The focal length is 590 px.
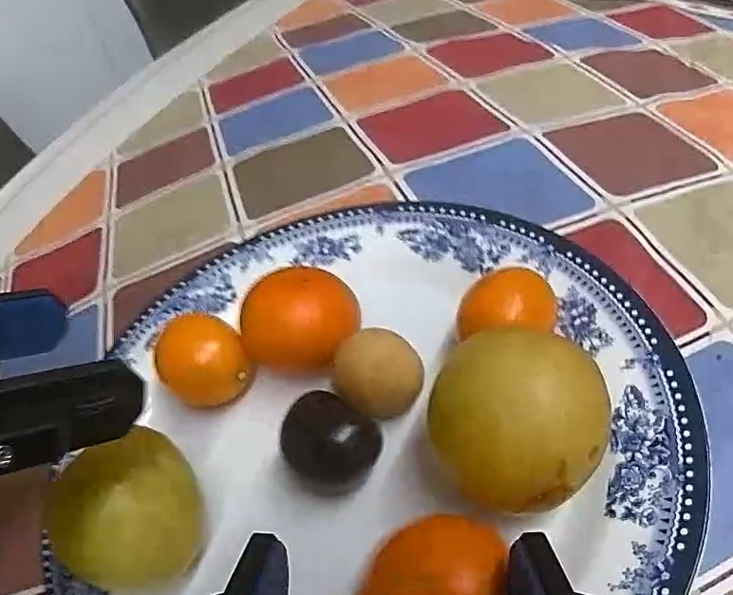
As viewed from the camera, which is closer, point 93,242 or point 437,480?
point 437,480

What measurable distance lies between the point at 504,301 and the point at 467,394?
4.6 centimetres

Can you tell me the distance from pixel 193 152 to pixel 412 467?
0.878ft

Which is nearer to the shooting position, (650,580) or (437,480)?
(650,580)

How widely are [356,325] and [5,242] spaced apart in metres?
0.299

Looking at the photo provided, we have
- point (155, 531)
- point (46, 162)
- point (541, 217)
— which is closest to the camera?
point (155, 531)

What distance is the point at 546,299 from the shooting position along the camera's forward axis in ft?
0.573

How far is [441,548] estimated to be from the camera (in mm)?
117

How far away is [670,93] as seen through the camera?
0.988 feet

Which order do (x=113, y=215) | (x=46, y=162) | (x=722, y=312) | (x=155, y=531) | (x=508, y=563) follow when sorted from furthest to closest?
(x=46, y=162)
(x=113, y=215)
(x=722, y=312)
(x=155, y=531)
(x=508, y=563)

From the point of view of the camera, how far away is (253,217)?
28.6 cm

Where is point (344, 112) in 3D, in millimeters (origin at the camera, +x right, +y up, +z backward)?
(-14, 113, -345)

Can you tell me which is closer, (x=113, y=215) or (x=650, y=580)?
(x=650, y=580)

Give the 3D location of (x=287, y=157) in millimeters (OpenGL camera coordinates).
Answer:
(-44, 79, -321)

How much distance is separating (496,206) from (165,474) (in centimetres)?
17.6

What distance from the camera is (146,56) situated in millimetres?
1061

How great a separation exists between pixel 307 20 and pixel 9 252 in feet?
1.092

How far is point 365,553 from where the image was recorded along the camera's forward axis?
153mm

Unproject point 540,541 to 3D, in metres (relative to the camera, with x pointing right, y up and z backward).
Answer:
(0.035, -0.048, -0.105)

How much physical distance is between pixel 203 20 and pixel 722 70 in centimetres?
66.0

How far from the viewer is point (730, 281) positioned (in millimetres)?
196

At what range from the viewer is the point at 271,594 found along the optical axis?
100 millimetres

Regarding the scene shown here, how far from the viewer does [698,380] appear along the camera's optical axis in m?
0.170
